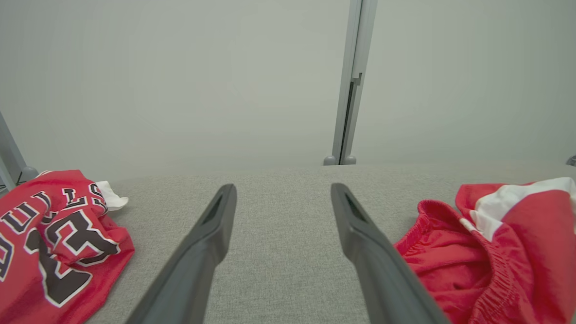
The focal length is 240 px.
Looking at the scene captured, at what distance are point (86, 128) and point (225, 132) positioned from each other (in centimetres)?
40.4

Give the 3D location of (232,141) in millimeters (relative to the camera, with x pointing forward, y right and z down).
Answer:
(761, -175, -66)

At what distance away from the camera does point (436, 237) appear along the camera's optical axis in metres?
0.258

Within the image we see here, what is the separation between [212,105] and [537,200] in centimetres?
70.5

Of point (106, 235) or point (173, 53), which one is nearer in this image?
point (106, 235)

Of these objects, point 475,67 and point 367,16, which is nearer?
point 367,16

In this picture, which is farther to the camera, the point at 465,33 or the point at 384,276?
the point at 465,33

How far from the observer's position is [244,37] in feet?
2.098

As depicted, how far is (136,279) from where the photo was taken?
231mm

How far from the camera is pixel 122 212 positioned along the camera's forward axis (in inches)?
13.18

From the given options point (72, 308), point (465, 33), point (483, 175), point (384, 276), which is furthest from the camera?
point (465, 33)

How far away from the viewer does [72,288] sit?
195mm

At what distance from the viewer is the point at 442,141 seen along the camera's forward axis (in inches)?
32.84

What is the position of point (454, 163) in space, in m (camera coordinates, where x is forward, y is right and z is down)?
(0.502, 0.358, 0.003)

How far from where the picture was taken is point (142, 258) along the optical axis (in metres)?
0.254

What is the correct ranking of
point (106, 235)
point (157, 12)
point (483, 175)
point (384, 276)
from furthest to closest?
1. point (157, 12)
2. point (483, 175)
3. point (106, 235)
4. point (384, 276)

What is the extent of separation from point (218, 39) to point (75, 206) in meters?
0.539

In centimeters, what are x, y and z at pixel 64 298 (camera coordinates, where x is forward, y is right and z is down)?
(18.6, -18.8, 11.5)

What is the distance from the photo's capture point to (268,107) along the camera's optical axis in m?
0.728

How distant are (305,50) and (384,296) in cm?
70.0

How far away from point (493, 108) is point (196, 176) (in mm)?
964

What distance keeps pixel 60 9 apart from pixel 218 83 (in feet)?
1.319

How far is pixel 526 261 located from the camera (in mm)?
196
